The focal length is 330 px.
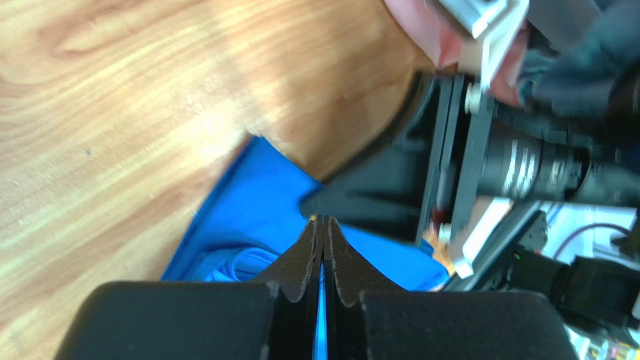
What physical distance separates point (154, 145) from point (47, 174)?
0.165 ft

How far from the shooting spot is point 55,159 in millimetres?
159

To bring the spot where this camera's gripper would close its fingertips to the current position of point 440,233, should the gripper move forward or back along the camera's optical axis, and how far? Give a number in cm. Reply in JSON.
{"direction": "forward", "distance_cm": 4.7}

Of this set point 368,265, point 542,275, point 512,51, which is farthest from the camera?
point 542,275

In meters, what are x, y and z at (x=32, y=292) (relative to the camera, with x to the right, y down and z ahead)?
(-0.150, 0.056, 0.165)

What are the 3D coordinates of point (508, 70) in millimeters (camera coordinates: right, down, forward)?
(171, -105, 298)

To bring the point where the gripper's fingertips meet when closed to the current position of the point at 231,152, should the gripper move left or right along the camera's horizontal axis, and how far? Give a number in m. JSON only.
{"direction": "left", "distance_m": 0.059}

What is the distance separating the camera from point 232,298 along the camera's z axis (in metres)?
0.03

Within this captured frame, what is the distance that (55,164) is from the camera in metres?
0.16

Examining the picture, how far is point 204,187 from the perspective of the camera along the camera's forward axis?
204mm

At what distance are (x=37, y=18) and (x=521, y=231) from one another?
1.762ft

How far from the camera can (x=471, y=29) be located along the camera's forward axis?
163mm

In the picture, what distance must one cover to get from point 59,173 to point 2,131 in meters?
0.03

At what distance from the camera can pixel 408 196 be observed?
0.654ft

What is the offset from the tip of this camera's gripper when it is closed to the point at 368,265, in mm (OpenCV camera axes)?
(13, 4, -59)

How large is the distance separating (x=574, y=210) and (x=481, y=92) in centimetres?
54.9

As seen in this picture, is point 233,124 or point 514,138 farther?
point 233,124

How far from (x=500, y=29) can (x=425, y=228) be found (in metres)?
0.11

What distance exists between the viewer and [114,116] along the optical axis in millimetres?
170

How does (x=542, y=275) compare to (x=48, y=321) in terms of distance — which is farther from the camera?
(x=542, y=275)

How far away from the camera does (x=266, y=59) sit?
0.690ft

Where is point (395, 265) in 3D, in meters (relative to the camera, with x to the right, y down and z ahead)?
(0.071, 0.082, 0.324)

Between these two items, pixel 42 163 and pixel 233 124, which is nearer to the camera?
pixel 42 163

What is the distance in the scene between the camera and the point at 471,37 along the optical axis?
0.17 meters

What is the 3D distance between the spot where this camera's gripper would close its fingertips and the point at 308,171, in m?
0.10

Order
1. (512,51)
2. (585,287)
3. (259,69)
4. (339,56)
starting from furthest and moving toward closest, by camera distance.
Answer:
1. (585,287)
2. (512,51)
3. (339,56)
4. (259,69)

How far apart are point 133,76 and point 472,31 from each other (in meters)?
0.18
